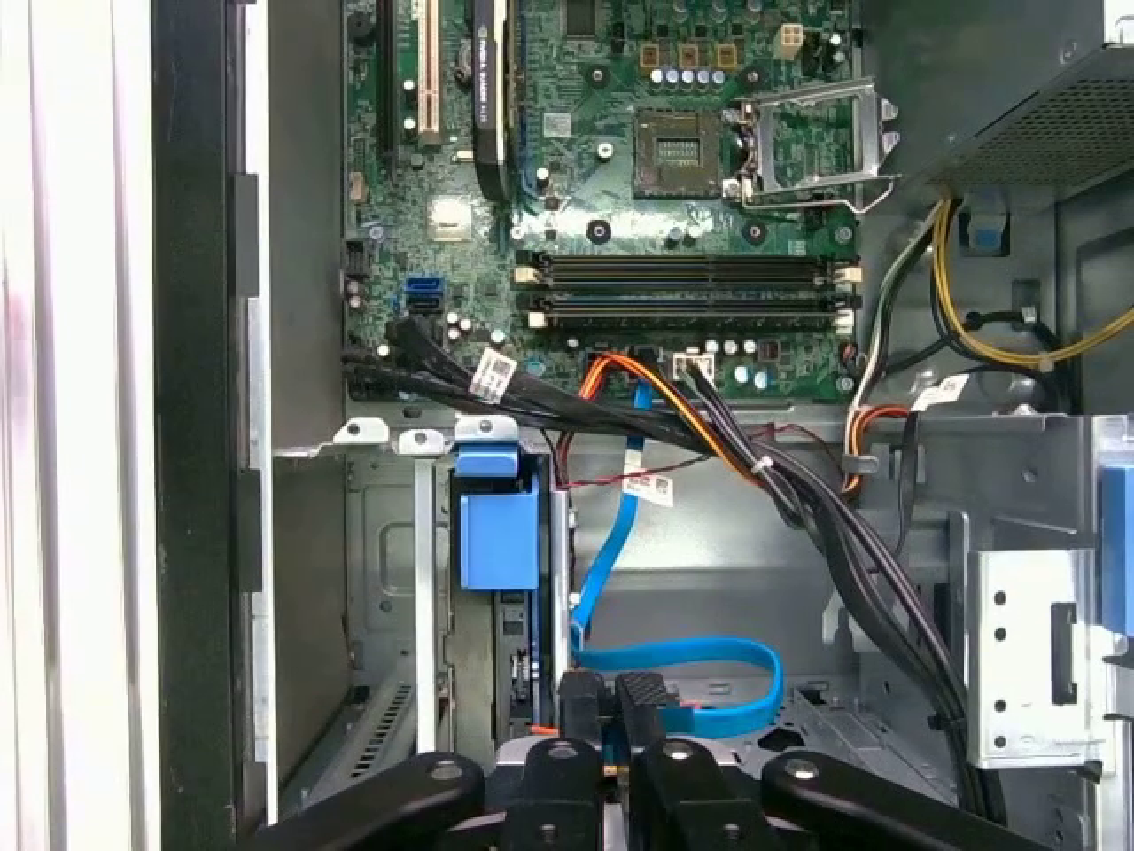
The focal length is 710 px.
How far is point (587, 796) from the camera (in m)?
0.097
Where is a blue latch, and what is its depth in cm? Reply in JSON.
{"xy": [1117, 495], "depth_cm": 18.6}
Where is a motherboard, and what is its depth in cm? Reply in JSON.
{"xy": [564, 163], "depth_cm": 33.4}
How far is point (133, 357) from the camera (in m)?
0.347
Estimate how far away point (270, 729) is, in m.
0.181
